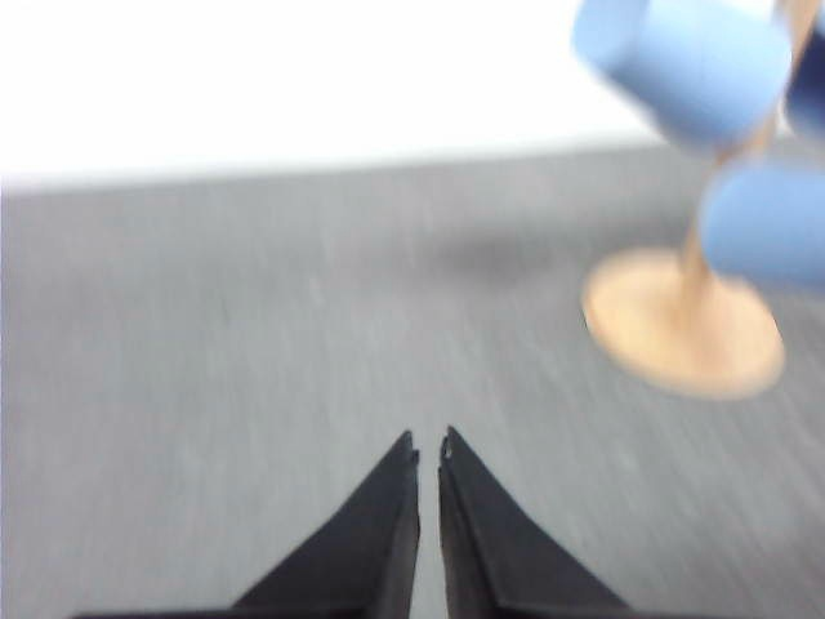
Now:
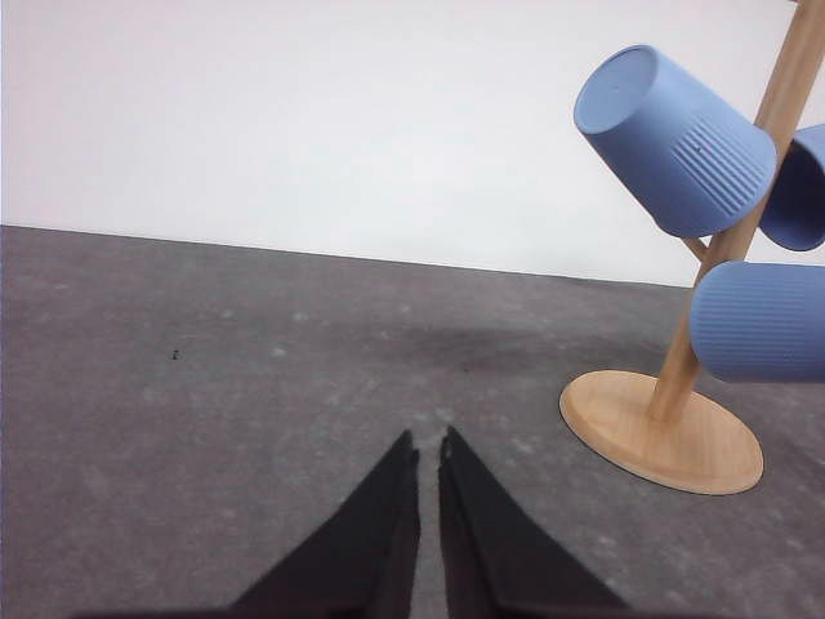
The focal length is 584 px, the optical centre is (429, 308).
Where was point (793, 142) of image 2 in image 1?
[814, 28]
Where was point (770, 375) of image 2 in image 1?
[781, 283]
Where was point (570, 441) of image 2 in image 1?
[593, 350]
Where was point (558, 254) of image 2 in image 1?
[583, 128]
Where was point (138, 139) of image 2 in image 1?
[140, 82]
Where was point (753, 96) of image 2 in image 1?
out of view
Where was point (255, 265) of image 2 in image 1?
[280, 192]
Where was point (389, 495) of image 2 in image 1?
on the gripper
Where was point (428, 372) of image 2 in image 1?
[456, 293]
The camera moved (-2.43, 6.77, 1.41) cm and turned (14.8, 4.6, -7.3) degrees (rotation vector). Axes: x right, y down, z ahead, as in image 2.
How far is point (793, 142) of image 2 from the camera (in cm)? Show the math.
In image 1: (814, 28)
Lens distortion: small
With the camera's turn undone = (814, 28) rotated by (-14.8, -4.6, 7.3) degrees = (745, 246)
Parallax in y = 246 − 142 = 104 px
Pixels from centre = 246 − 308 = -62 px
Depth = (focal length × move down − pixels from centre × move ahead) / parallax = (584 × 6.77 − (-62) × 1.41) / 104 = (3953.68 − (-87.42)) / 104 = 4041.1 / 104 = 38.9 cm
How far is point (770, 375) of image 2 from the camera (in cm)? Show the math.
In image 1: (781, 283)
Lens distortion: small
With the camera's turn undone = (781, 283) rotated by (-14.8, -4.6, 7.3) degrees = (721, 475)
Parallax in y = 475 − 375 = 100 px
Pixels from centre = 475 − 308 = 167 px
Depth = (focal length × move down − pixels from centre × move ahead) / parallax = (584 × 6.77 − 167 × 1.41) / 100 = (3953.68 − 235.47) / 100 = 3718.21 / 100 = 37.2 cm
